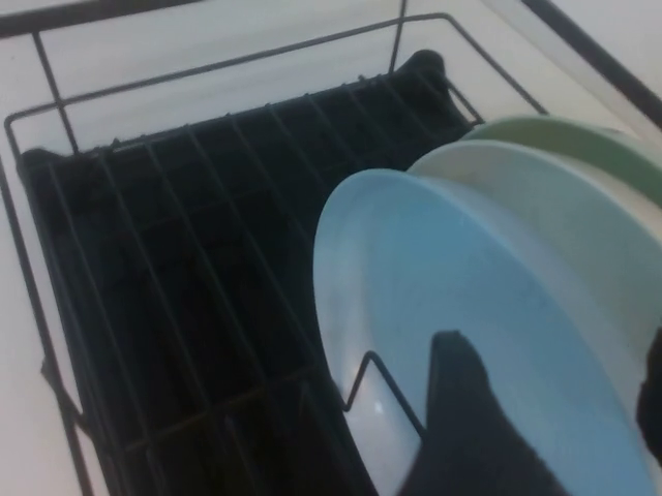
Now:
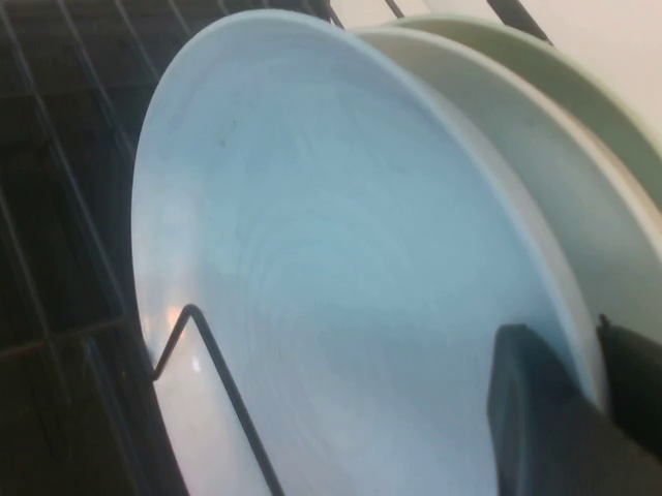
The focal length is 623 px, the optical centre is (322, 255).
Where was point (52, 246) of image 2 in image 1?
[259, 316]
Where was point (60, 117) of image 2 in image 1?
[247, 213]
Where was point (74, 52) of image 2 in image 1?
[249, 159]
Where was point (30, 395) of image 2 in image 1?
[262, 433]
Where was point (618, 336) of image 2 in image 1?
on the gripper
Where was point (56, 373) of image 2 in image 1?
[278, 415]
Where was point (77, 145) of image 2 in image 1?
[263, 233]
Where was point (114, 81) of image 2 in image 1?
[282, 176]
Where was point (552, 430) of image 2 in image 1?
on the gripper
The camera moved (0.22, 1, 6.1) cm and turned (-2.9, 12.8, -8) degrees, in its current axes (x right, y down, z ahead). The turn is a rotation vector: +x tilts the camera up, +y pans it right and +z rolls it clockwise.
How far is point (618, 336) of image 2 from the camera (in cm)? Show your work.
In image 1: it moves with the camera, so can't triangulate
Depth ~ 10.9 cm
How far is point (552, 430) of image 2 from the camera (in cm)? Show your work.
In image 1: it moves with the camera, so can't triangulate
Depth ~ 7.8 cm
